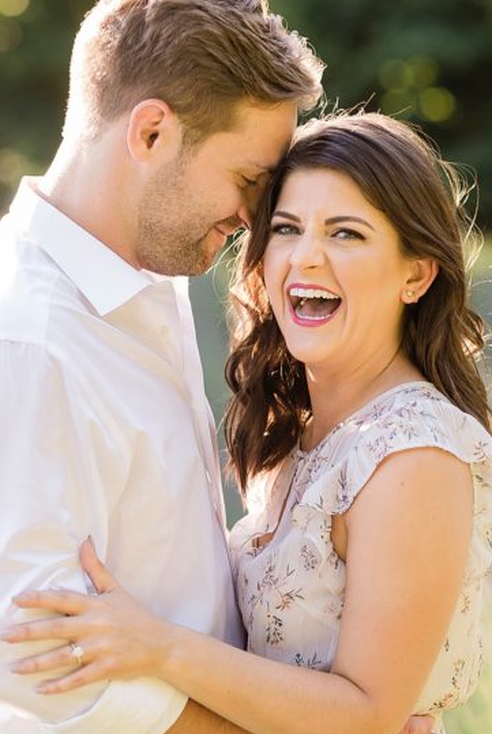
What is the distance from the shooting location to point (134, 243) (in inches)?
104

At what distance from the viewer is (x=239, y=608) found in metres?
2.69

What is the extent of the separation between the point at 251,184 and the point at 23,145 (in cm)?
3181

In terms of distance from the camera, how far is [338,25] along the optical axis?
30446mm

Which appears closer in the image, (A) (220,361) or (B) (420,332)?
(B) (420,332)

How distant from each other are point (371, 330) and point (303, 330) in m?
0.13

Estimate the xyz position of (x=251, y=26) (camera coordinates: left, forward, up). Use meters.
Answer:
(-0.01, 2.64, 0.60)

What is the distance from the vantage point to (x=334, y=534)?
253 cm

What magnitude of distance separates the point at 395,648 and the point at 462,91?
96.5ft

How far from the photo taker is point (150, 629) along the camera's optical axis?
228 centimetres

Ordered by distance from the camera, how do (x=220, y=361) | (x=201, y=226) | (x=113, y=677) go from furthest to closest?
(x=220, y=361) > (x=201, y=226) > (x=113, y=677)

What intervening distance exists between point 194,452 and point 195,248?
0.42m

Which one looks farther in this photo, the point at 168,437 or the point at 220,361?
the point at 220,361

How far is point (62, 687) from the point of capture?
2.19m

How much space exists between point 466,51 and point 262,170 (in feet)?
90.2

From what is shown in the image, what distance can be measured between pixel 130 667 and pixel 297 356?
2.38 ft

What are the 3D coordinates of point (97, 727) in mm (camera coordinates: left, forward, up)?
(231, 2234, -562)

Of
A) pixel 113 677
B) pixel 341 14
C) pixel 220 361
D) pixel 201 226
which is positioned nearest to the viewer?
pixel 113 677

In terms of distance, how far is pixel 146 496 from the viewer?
243cm

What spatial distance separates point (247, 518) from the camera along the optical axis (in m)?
2.94

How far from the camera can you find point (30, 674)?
2.21 meters

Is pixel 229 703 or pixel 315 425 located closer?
pixel 229 703

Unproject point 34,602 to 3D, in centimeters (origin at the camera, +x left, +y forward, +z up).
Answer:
(32, 218, -36)
